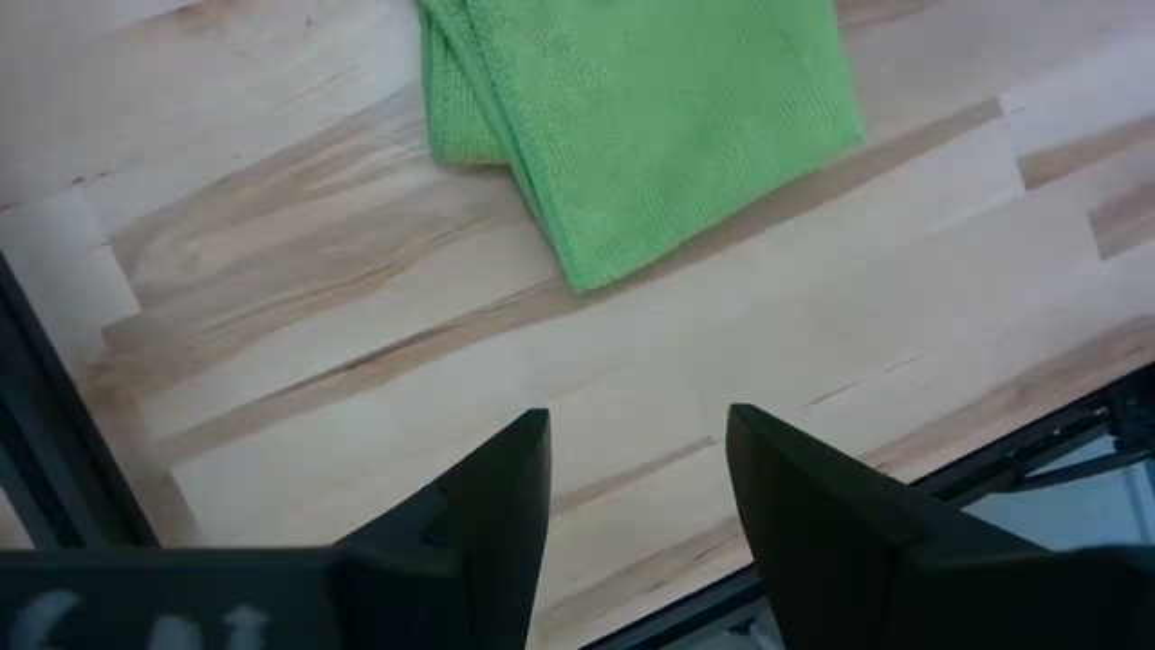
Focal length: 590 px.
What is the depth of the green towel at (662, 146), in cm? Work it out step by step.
Actual size: about 15.9 cm
Edge pixels: (432, 146), (850, 146)
Size in the image = 850 - 432 = 418 px
Distance from the camera = focal length * actual size / size in the image = 590 * 15.9 / 418 = 22.4 cm
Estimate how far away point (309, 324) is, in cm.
21.2
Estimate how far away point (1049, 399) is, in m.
0.26
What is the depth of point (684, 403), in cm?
23.6
